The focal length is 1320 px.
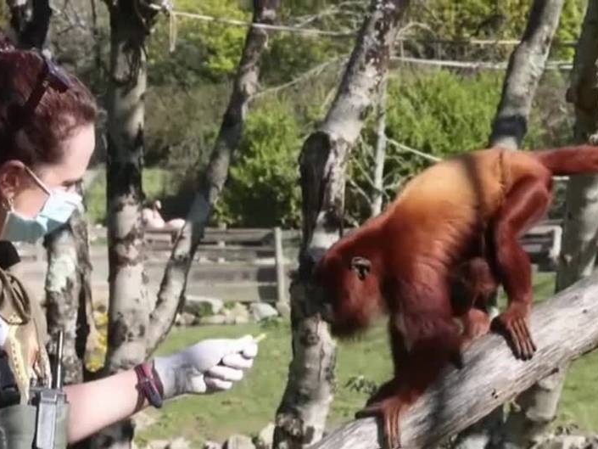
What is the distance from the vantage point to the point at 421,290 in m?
3.62

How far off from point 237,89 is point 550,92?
11193mm

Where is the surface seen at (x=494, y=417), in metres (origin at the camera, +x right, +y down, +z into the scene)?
(0.62, 0.61, 4.21)

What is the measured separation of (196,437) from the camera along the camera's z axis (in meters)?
9.39

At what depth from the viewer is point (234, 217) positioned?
69.4ft

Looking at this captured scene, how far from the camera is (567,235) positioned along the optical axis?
4.29 metres

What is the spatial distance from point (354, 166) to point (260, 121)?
16.5 feet

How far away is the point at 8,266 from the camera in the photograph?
7.60ft

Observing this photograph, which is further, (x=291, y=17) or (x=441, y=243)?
(x=291, y=17)

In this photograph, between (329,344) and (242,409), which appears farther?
(242,409)

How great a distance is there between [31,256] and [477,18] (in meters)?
5.75

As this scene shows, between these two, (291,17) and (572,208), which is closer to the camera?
(572,208)

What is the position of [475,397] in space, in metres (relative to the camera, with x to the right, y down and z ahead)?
(0.36, 0.35, 2.68)

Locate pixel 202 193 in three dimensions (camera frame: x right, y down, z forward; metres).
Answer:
(-0.36, -0.11, 4.85)

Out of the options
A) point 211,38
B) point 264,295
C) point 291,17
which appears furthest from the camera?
point 211,38

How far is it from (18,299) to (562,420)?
7.97 meters

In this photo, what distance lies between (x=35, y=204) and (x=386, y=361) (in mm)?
9909

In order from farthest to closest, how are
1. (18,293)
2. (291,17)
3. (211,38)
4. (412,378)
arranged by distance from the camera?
1. (211,38)
2. (291,17)
3. (412,378)
4. (18,293)

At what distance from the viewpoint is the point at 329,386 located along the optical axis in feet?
12.5

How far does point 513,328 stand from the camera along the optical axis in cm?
281

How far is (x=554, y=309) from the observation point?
2851 mm

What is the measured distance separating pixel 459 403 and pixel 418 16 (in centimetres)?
925

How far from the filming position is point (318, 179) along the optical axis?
11.8 ft
